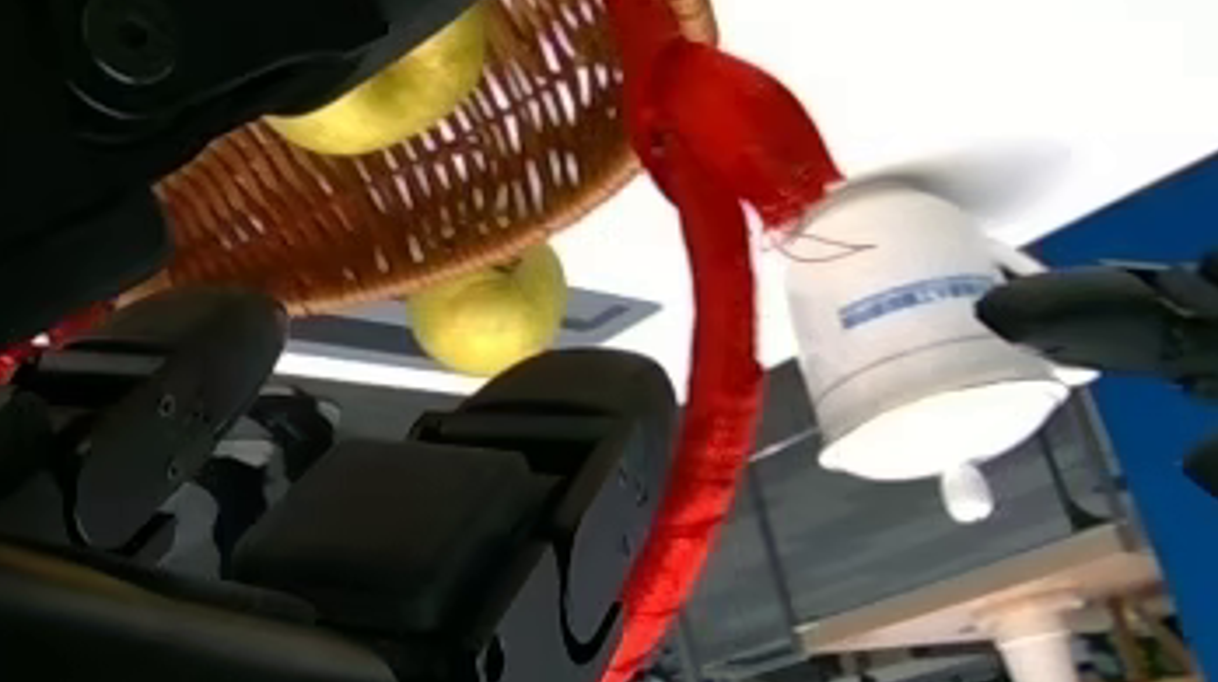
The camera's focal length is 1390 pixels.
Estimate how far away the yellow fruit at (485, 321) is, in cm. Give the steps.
True size ≈ 5.5 cm
Edges: (422, 345), (564, 293)
Size in the image = √((564 − 422)² + (345 − 293)²) = 151 px
Depth = focal length × true size ÷ size in the image = 1390 × 5.5 ÷ 151 = 50.6 cm
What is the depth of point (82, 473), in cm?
12.5
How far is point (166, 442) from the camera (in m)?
0.141
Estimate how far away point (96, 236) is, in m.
0.088
